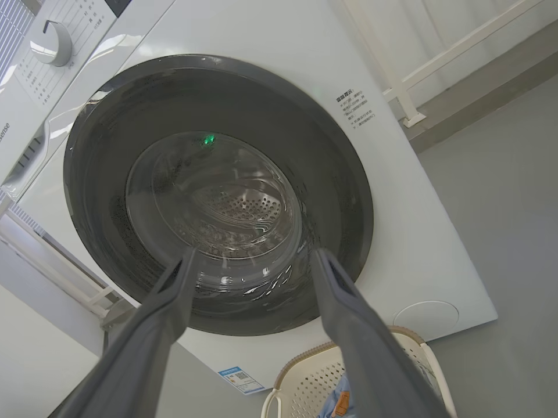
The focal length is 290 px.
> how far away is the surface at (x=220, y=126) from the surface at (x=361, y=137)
About 17.1 cm.
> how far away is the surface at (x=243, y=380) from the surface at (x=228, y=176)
About 47.7 cm.
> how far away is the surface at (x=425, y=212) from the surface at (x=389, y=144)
About 11.0 cm.
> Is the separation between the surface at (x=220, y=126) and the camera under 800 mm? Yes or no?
Yes.
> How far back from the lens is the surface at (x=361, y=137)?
About 35.5 cm.
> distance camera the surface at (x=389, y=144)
About 35.8 cm.
